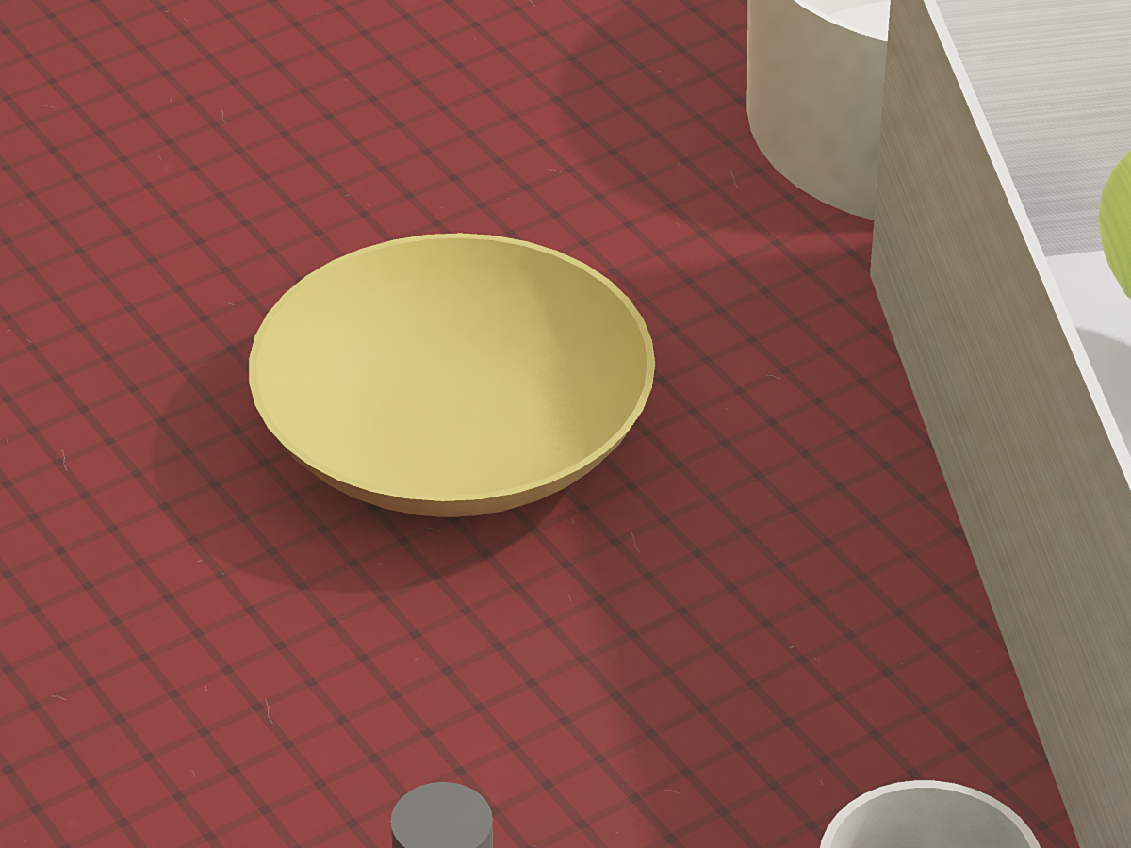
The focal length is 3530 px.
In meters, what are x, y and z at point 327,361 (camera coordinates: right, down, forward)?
(-0.094, -0.025, 1.400)

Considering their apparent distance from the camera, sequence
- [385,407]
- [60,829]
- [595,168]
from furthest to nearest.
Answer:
1. [595,168]
2. [385,407]
3. [60,829]

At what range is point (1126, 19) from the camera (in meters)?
1.389

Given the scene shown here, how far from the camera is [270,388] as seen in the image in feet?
4.480

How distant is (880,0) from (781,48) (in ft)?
0.476

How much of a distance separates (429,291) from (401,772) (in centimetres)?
24.2

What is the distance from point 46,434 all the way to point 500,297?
189 millimetres

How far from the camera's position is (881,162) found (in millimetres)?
1416

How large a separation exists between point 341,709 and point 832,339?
27.9 cm

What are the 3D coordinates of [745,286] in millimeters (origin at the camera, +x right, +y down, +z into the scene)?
(74, -57, 1456)

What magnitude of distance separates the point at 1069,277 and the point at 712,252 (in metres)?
0.148

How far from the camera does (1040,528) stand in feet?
4.051

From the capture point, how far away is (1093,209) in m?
1.453

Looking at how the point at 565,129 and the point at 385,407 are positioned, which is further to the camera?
the point at 565,129

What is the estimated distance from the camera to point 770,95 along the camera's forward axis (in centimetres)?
149.4

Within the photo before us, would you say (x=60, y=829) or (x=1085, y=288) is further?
(x=1085, y=288)

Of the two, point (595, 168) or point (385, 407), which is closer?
point (385, 407)

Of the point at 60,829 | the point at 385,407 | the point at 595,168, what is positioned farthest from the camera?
the point at 595,168

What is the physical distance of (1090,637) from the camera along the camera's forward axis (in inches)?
46.64

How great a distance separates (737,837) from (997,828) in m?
0.141

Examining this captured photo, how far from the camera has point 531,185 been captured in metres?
1.507

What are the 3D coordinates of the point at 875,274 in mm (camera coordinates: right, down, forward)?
(127, -61, 1452)

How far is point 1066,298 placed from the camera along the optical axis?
1.446 meters
